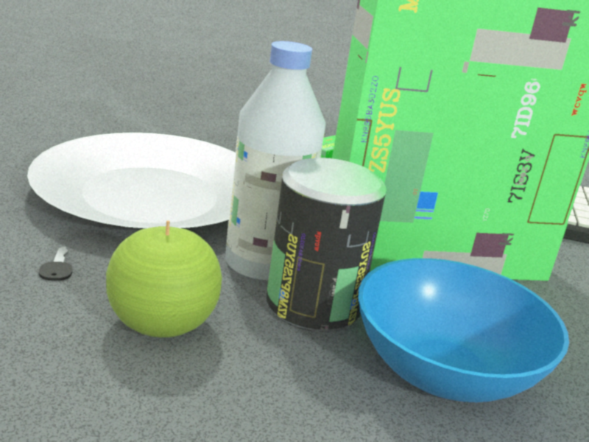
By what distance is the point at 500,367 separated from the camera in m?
0.507

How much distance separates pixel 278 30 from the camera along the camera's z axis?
4.767 ft

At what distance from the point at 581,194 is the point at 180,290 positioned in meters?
0.523

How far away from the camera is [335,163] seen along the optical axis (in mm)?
530

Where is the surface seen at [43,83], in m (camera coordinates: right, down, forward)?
(-0.332, -0.182, 0.957)

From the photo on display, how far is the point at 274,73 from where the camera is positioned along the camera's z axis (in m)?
0.534

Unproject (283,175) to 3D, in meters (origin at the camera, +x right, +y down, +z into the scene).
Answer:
(-0.007, -0.032, 0.505)

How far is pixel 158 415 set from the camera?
429mm

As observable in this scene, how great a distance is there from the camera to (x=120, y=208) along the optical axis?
2.142ft

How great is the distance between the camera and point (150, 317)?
1.516 ft

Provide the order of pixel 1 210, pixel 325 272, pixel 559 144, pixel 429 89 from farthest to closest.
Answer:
1. pixel 1 210
2. pixel 559 144
3. pixel 429 89
4. pixel 325 272

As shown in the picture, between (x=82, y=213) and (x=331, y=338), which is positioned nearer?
(x=331, y=338)

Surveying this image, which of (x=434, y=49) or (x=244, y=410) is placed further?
(x=434, y=49)

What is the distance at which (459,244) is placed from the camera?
24.09 inches

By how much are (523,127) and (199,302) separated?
292 millimetres

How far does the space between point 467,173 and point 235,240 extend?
194 millimetres

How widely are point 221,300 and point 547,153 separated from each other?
286 millimetres
